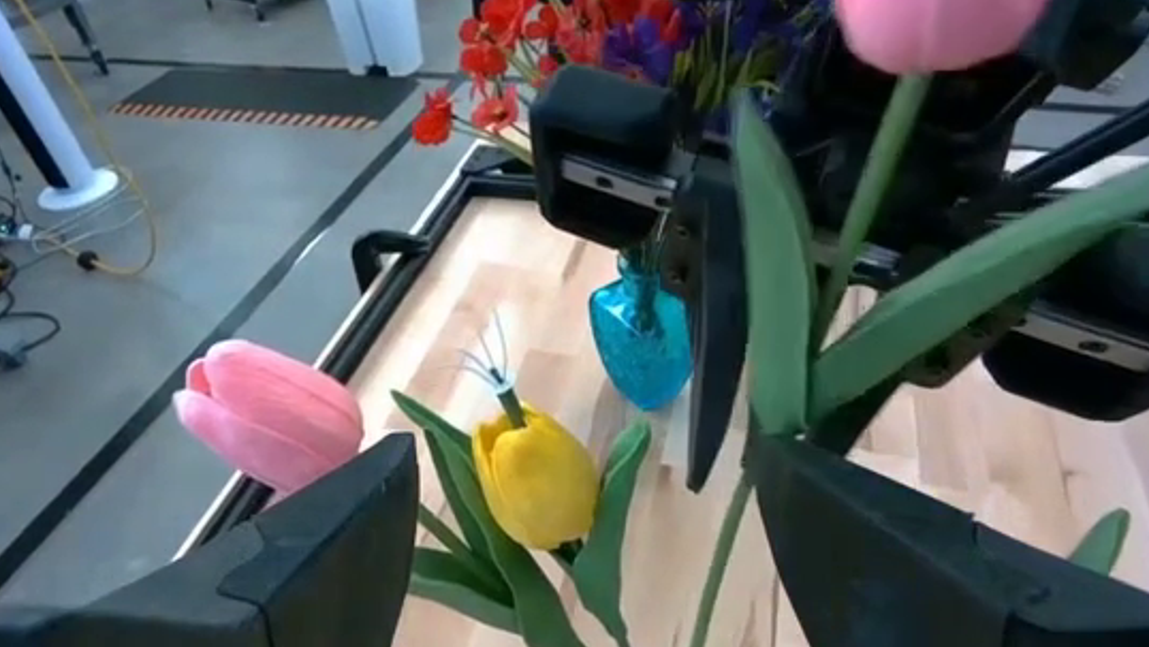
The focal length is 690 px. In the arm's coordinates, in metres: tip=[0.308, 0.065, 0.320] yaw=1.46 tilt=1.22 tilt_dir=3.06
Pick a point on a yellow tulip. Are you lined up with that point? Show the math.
Yellow tulip: at (537, 477)
Going straight down, the gripper lands: below the image
Offset right in the image ≈ -0.014 m
Offset up in the image ≈ 0.046 m
Image right, in the arm's axes = (cos(yaw), sin(yaw)) = (cos(1.46), sin(1.46)) = (0.111, 0.994)
Image up, in the arm's axes = (-sin(yaw), cos(yaw)) = (-0.994, 0.111)
Move = offset right × image right + offset up × image up = -0.014 × (0.111, 0.994) + 0.046 × (-0.994, 0.111) = (-0.047, -0.009) m
Target = tip + move = (0.308, 0.065) + (-0.047, -0.009) = (0.261, 0.056) m
Length of the move = √((-0.047)² + (-0.009)²) = 0.048 m
Lined up (within 0.02 m)? 0.048 ≥ 0.02, so no
